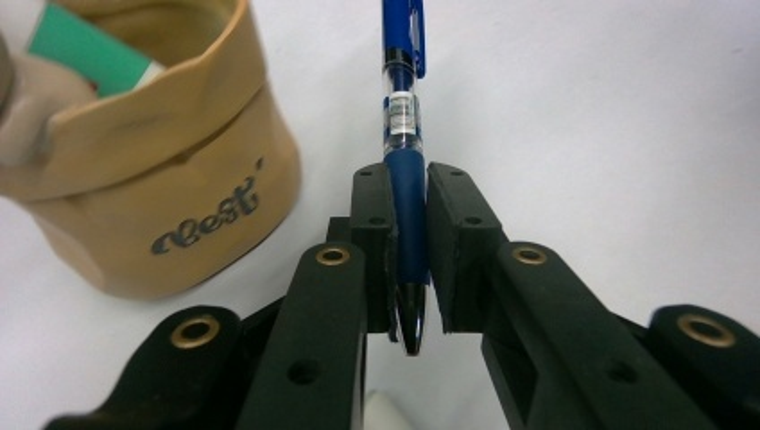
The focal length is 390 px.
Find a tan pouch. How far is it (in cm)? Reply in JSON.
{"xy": [156, 192], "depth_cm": 9.6}
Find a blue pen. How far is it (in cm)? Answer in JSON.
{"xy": [409, 190], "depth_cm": 9.6}
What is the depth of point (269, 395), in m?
0.05
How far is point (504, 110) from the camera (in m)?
0.18
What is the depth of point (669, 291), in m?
0.14
